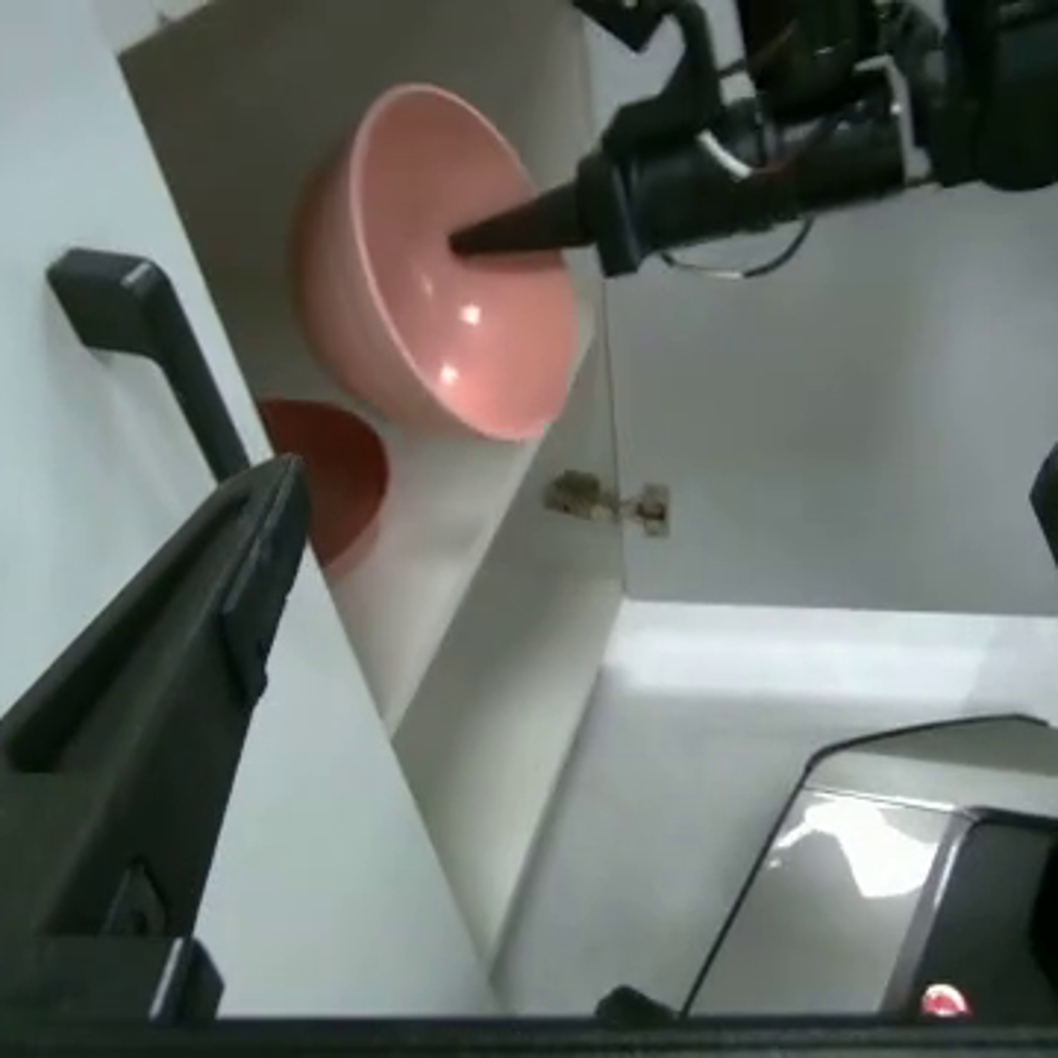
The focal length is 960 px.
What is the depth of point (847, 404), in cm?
69.2
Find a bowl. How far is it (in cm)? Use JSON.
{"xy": [315, 430], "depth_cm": 56.0}
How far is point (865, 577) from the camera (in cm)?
80.8
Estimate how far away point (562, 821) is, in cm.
82.7
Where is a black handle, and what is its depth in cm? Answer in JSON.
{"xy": [116, 292], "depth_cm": 18.5}
